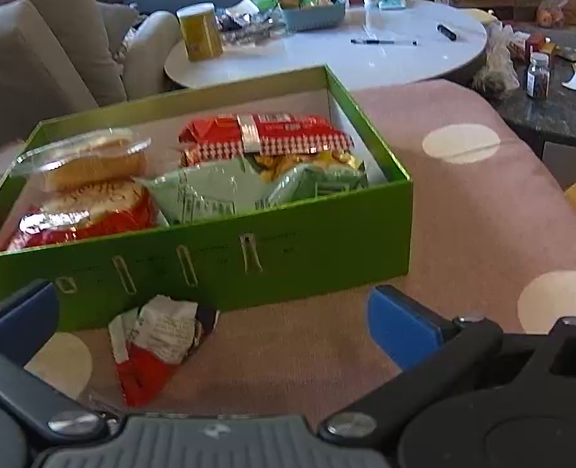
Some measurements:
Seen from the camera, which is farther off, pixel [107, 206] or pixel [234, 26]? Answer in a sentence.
Given pixel [107, 206] and pixel [234, 26], the farther one from the lens is pixel [234, 26].
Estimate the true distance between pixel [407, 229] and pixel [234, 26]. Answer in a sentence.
The segment joining pixel [407, 229] and pixel [234, 26] has a length of 97.7 cm.
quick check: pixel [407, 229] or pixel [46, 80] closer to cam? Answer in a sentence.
Checking pixel [407, 229] against pixel [46, 80], the one with less depth is pixel [407, 229].
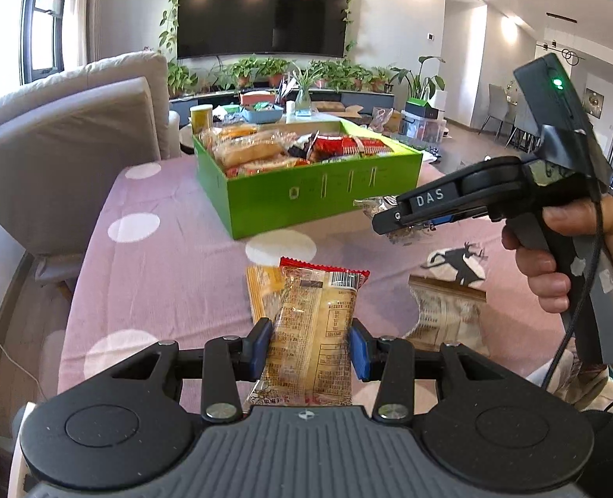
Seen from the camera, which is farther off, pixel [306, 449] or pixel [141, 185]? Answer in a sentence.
Given pixel [306, 449] and pixel [141, 185], the farther one from the lens is pixel [141, 185].
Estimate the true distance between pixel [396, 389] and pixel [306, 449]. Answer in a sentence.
The segment joining pixel [396, 389] and pixel [306, 449] has a length of 3.1 cm.
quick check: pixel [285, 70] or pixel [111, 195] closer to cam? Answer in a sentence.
Checking pixel [285, 70] against pixel [111, 195], the one with less depth is pixel [111, 195].
